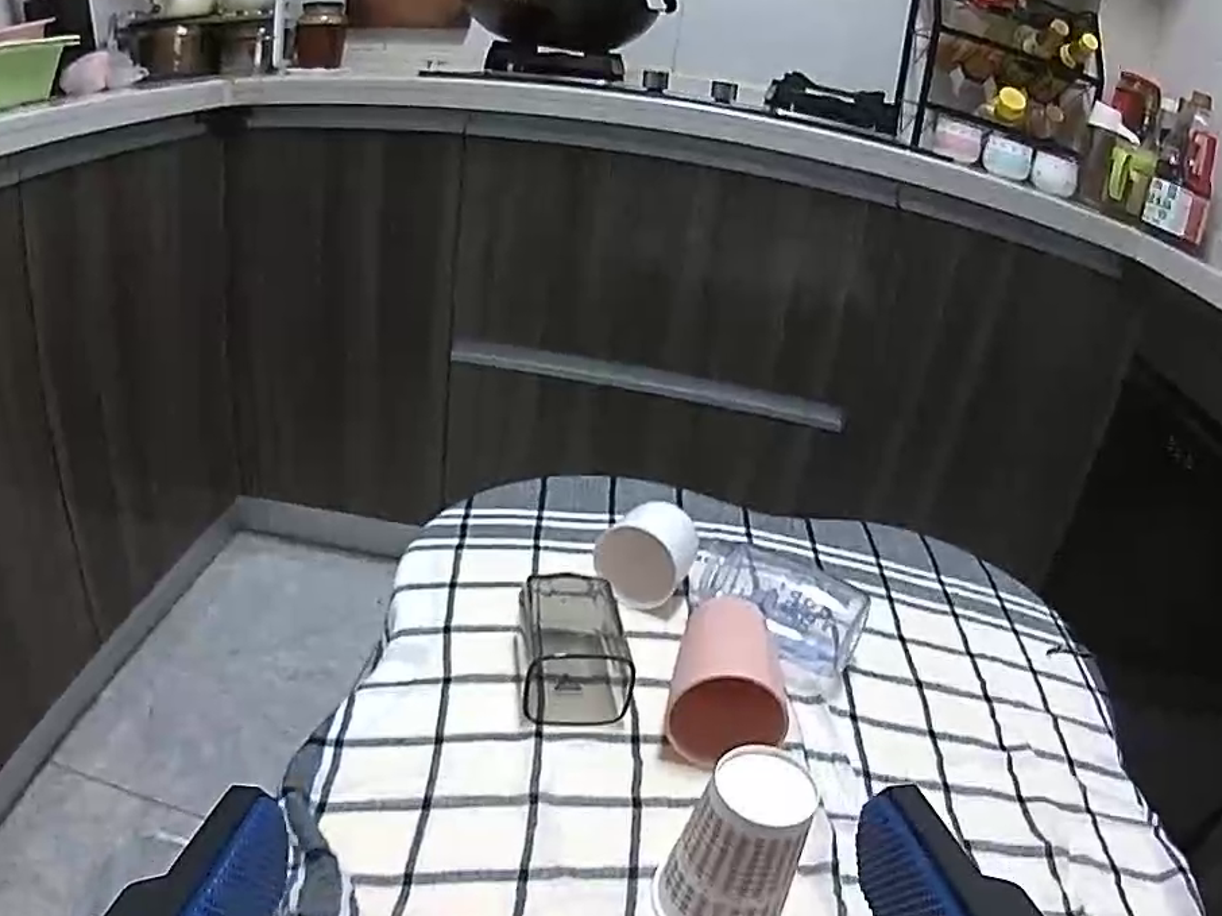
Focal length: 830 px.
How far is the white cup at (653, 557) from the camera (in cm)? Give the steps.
Real size ≈ 7.0 cm
Opposite edges: (620, 518), (682, 590)
Size in pixels = √((682 − 620)² + (590 − 518)²) = 95 px
Distance from the camera = focal length × real size ÷ size in pixels = 830 × 7.0 ÷ 95 = 61.2 cm
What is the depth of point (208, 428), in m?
1.26
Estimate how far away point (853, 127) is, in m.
1.08
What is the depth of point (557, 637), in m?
0.57
